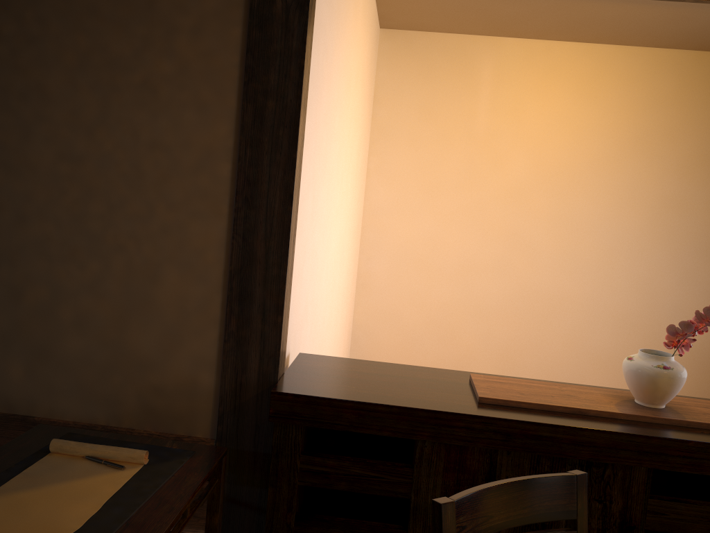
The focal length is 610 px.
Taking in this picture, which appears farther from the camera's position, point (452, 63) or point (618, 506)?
point (452, 63)

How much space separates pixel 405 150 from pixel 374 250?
0.91 m

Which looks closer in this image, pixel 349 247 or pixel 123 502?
pixel 123 502

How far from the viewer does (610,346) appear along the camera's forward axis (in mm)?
5317

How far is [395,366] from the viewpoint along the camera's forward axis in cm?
224

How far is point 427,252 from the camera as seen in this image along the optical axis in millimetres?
5397

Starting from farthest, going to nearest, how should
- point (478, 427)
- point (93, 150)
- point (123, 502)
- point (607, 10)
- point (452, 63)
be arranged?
point (452, 63), point (607, 10), point (93, 150), point (478, 427), point (123, 502)

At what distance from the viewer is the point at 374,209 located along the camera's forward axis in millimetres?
5408

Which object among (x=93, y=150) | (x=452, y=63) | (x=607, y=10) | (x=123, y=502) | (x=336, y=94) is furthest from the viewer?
(x=452, y=63)

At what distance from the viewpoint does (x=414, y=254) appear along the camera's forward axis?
213 inches

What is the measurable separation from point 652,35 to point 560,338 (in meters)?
2.56

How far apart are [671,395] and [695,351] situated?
12.7 ft

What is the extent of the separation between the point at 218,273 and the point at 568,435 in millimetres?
1153

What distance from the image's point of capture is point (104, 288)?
1972 mm

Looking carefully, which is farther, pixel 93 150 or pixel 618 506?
pixel 93 150

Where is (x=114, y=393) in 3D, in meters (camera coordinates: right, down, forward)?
(-0.78, 0.47, 1.99)

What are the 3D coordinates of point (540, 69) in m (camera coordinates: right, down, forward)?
(1.57, -1.52, 5.21)

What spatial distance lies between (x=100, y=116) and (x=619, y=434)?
5.99 ft

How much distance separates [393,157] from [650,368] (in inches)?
146

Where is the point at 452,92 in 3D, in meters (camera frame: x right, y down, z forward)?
(0.84, -1.34, 5.29)

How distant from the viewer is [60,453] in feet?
5.61

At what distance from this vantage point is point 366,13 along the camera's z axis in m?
3.97

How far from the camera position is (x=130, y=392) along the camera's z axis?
6.52ft
